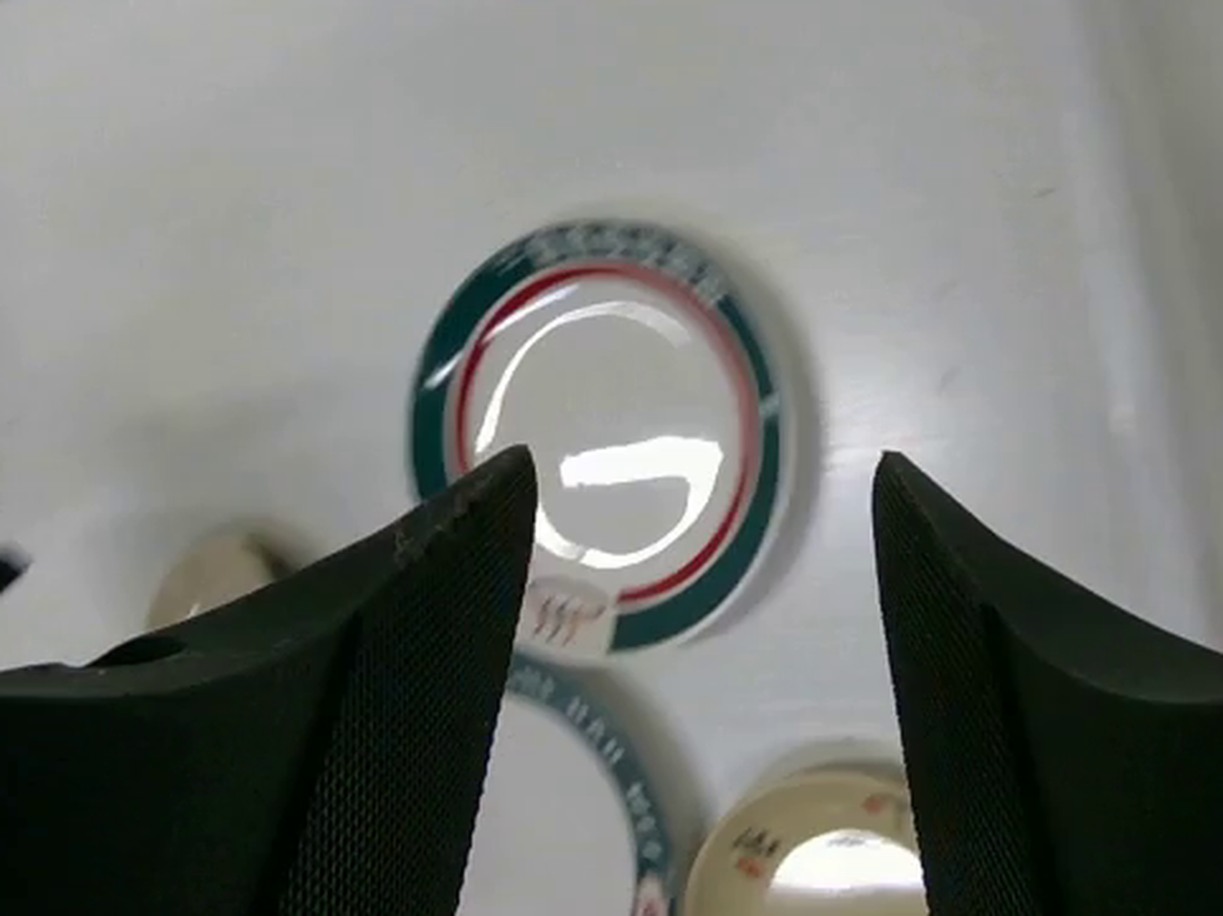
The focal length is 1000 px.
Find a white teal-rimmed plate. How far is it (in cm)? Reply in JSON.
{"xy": [602, 348], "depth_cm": 46.3}
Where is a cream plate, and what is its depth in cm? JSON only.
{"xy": [805, 871], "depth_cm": 42.1}
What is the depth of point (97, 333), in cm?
59.9
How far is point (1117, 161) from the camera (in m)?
0.388
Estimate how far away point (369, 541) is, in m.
0.106
